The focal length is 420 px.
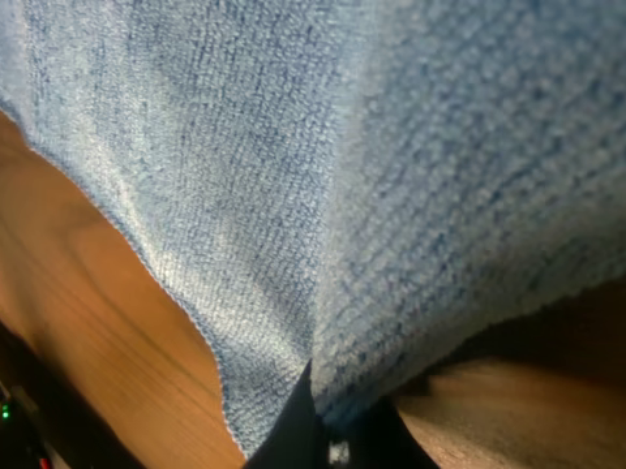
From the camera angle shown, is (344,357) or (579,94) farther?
(344,357)

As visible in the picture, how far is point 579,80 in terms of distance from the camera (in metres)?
0.050

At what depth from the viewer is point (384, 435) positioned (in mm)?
60

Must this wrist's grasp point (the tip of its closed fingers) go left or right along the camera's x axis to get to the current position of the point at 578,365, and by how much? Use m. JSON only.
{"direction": "right", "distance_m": 0.038}

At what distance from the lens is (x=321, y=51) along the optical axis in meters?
0.074

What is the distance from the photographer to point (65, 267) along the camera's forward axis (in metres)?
0.211

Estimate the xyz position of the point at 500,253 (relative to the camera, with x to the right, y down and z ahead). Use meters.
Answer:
(0.029, 0.003, 0.063)

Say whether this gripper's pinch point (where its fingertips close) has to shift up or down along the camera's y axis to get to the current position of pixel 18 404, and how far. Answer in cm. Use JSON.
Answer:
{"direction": "down", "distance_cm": 10.3}

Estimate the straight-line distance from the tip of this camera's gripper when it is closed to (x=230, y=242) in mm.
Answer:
43

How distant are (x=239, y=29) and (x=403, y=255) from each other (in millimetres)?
55

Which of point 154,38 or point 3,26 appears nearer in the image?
point 154,38

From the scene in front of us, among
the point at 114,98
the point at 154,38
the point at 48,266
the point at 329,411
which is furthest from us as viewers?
the point at 48,266

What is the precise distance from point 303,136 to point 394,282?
0.034m

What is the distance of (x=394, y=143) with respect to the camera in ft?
0.217

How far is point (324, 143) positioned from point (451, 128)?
2.8 centimetres

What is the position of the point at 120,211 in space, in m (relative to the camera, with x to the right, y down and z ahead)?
(-0.063, -0.007, 0.141)

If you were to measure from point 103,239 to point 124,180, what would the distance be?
0.043m

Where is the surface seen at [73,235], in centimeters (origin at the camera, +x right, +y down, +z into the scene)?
(-10.3, 0.0, 18.6)

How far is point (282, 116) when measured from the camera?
85 mm

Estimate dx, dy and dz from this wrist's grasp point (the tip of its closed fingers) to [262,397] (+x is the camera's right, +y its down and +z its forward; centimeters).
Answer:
(-1.9, 1.3, 2.7)

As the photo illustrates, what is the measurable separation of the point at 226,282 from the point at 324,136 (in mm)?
53

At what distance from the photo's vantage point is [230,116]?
94 millimetres

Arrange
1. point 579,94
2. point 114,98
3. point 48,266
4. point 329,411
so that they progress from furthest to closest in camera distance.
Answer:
point 48,266 > point 114,98 > point 329,411 > point 579,94

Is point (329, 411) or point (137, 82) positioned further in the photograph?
point (137, 82)

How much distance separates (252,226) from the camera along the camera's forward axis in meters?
0.100

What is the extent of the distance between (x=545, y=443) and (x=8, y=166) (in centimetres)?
24.8

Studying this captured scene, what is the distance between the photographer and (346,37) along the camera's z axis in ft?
0.230
